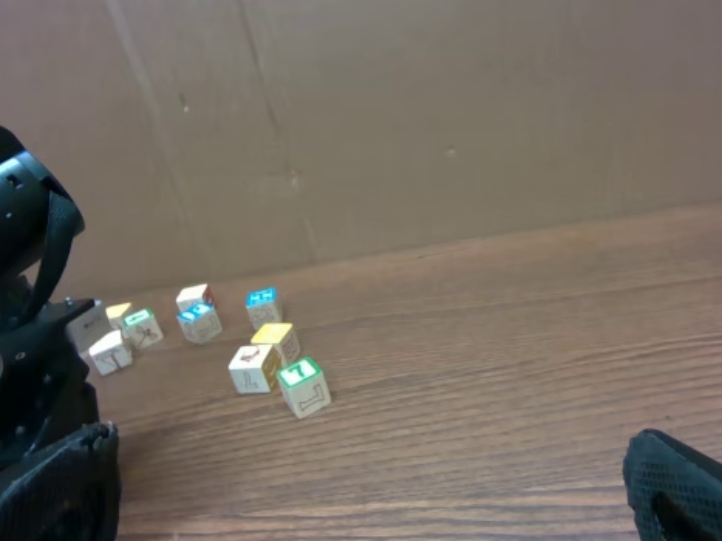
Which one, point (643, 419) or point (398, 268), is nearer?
point (643, 419)

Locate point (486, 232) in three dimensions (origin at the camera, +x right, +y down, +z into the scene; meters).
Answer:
(0.156, -0.047, 0.614)

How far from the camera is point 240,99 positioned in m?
0.579

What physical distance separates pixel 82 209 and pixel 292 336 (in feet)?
1.294

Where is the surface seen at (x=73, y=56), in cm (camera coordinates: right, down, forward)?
(-32.6, -24.3, 58.2)

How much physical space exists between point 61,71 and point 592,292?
0.630 meters

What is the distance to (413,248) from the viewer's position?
2.084ft

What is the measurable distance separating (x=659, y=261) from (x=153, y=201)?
0.589 m

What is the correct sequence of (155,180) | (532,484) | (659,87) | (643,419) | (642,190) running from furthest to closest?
(155,180) > (642,190) > (659,87) > (643,419) > (532,484)

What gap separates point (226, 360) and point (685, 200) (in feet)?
1.790

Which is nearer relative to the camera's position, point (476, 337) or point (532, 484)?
point (532, 484)

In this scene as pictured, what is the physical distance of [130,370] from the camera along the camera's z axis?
1.701 feet

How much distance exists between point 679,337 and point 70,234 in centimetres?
41.4

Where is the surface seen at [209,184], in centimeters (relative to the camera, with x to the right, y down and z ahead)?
(-18.7, -10.6, 63.1)

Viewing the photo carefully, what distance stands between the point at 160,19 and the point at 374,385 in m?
0.456

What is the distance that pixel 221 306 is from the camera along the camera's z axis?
1.991ft

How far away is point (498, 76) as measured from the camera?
534 millimetres

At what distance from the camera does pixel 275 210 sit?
2.087 feet

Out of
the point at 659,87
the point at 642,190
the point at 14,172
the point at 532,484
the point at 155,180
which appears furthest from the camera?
the point at 155,180

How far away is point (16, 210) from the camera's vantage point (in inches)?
9.63

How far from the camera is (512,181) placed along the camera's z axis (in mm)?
582

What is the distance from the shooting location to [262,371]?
41.9 centimetres
